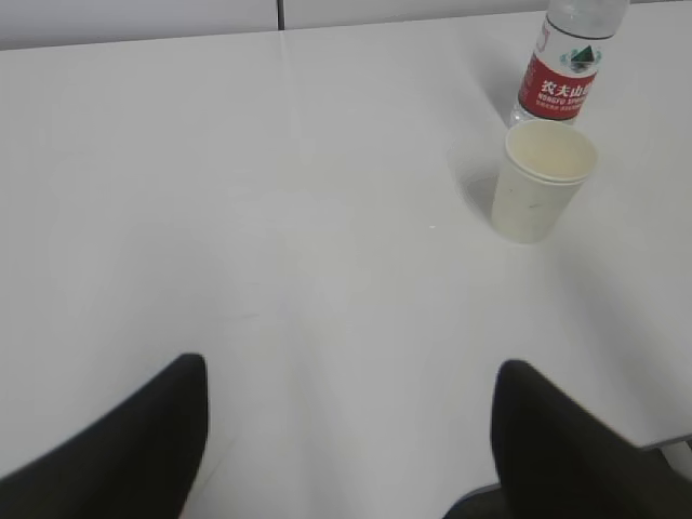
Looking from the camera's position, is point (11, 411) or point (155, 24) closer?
point (11, 411)

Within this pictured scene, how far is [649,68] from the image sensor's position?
651mm

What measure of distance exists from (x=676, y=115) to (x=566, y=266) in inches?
11.13

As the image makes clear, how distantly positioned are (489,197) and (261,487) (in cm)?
31.3

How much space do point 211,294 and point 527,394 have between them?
0.337 meters

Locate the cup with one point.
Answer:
(540, 180)

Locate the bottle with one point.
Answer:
(564,67)

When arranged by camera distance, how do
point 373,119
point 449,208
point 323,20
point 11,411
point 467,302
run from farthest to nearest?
point 323,20
point 373,119
point 449,208
point 467,302
point 11,411

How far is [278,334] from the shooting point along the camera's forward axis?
15.20 inches

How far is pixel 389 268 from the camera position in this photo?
43.0 centimetres

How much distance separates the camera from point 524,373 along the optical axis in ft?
0.358

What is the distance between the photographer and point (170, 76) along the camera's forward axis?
0.616 metres

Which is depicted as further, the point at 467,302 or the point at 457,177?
the point at 457,177

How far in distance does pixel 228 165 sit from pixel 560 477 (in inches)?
18.22

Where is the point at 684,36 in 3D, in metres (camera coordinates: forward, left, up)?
(0.709, -0.448, 0.273)

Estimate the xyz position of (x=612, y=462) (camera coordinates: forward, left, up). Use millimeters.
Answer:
(80, -39, -33)

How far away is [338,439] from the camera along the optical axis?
1.100 ft

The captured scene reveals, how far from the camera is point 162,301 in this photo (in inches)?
15.88

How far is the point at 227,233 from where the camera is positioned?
45.3 centimetres
